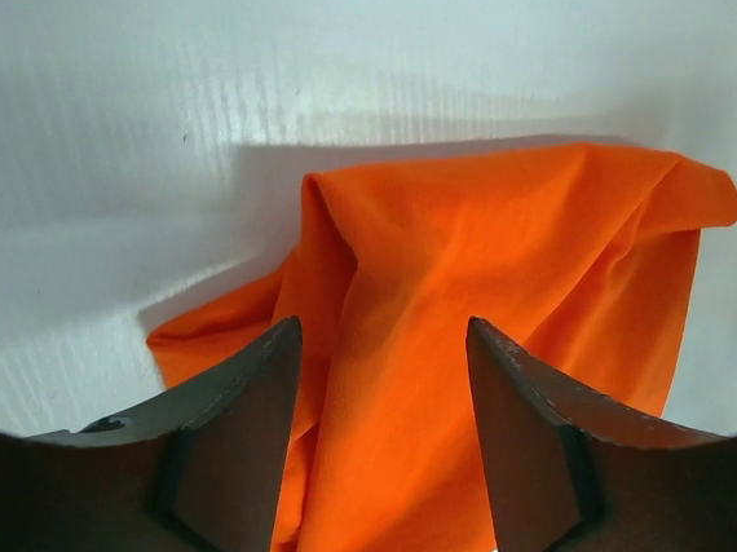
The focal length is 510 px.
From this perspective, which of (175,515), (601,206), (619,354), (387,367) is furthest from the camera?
(619,354)

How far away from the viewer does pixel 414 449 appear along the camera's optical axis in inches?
8.09

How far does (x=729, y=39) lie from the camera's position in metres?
0.276

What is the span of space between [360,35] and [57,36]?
3.52 inches

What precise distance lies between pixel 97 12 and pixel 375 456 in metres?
0.167

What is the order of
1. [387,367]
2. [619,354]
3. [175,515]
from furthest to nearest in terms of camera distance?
[619,354] > [387,367] > [175,515]

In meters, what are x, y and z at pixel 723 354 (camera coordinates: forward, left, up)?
(0.406, -0.295, -0.066)

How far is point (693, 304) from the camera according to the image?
0.352 meters

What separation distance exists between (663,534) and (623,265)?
0.225 meters

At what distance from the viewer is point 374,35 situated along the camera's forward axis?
0.573 ft

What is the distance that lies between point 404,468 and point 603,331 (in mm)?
128

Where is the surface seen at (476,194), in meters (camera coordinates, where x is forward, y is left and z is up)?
(0.179, -0.039, 0.029)

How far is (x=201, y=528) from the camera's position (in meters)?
0.074

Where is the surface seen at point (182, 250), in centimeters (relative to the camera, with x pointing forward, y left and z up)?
(16.6, 6.0, 0.8)

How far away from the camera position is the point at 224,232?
0.171m

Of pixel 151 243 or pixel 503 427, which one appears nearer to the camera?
pixel 503 427

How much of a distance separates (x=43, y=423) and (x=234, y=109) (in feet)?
0.378

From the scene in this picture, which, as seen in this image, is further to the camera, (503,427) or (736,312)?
(736,312)

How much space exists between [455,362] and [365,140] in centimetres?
9.3

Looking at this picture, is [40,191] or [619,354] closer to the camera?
[40,191]

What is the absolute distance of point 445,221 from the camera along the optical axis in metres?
0.172

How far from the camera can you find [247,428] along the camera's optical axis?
9.6 centimetres

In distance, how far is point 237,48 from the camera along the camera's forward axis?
6.09 inches
